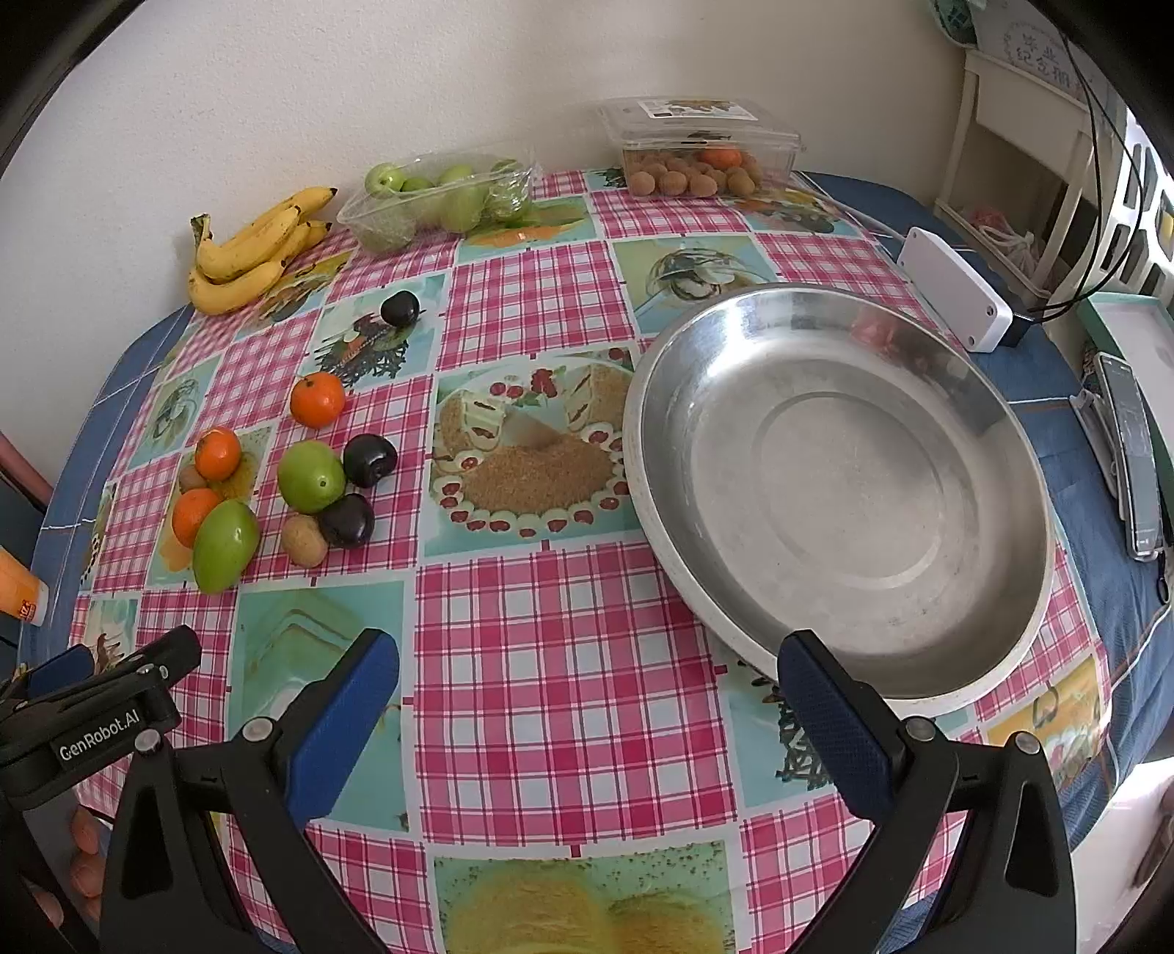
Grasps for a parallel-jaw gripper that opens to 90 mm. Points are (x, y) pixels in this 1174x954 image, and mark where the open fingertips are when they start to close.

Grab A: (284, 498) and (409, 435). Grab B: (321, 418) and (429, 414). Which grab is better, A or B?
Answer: A

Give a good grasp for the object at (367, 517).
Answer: [[336, 581], [340, 443]]

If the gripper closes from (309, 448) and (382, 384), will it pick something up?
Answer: No

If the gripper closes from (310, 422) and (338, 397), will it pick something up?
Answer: No

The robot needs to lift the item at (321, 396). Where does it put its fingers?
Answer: [[291, 441], [360, 379]]

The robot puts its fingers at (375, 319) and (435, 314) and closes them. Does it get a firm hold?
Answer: Yes

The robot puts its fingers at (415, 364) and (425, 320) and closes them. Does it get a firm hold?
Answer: No

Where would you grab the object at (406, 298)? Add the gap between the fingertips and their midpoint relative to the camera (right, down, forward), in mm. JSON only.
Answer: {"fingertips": [[376, 332], [432, 302]], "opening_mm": 47, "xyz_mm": [-131, -135, 287]}

